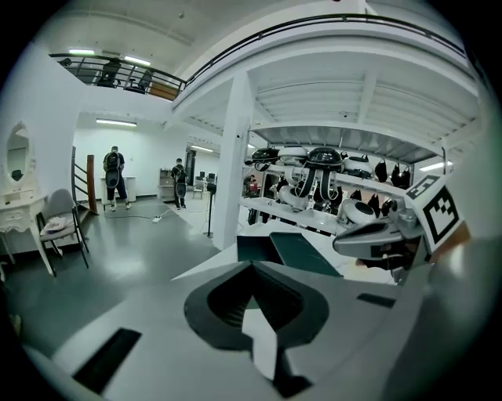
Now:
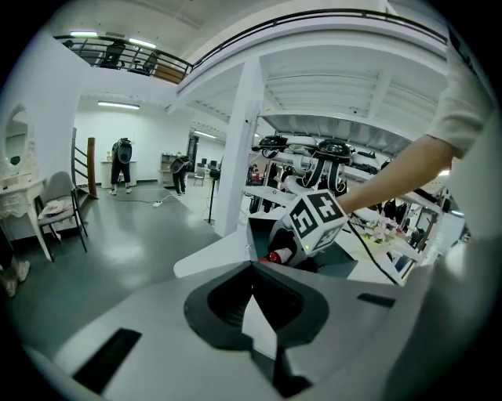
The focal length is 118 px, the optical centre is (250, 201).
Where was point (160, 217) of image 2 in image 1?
[160, 232]
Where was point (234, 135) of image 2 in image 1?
[227, 151]
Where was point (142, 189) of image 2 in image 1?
[141, 204]
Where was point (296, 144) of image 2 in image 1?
[286, 156]
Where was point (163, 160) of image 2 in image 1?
[162, 176]
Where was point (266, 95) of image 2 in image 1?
[257, 108]
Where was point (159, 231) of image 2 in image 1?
[159, 246]
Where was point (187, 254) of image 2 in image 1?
[186, 268]
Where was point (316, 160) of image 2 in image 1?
[307, 169]
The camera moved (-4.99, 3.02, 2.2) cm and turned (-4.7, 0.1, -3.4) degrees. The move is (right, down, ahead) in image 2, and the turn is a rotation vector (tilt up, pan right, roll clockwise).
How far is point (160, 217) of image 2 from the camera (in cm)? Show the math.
In image 1: (160, 232)
Lens distortion: too large to triangulate
Depth ~ 169.1 cm
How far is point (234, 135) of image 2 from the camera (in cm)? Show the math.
In image 1: (227, 151)
Lens distortion: too large to triangulate
Depth ~ 120.0 cm
